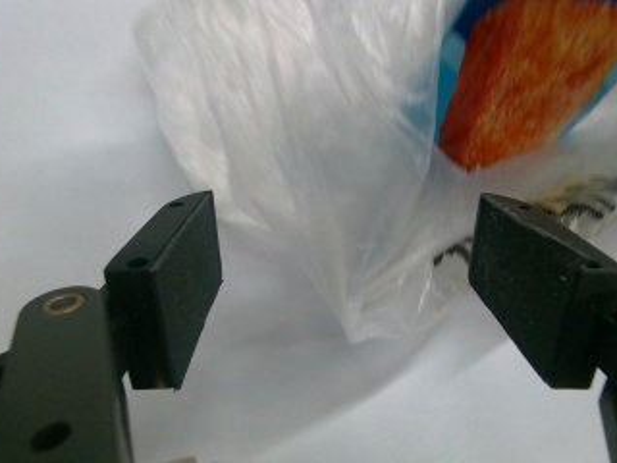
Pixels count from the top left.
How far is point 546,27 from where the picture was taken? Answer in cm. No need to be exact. 14 cm
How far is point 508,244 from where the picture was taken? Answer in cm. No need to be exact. 9 cm
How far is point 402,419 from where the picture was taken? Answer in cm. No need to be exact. 15 cm
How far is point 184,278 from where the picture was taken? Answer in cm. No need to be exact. 9 cm
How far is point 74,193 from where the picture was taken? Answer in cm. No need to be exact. 16 cm
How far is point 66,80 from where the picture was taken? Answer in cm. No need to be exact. 19 cm
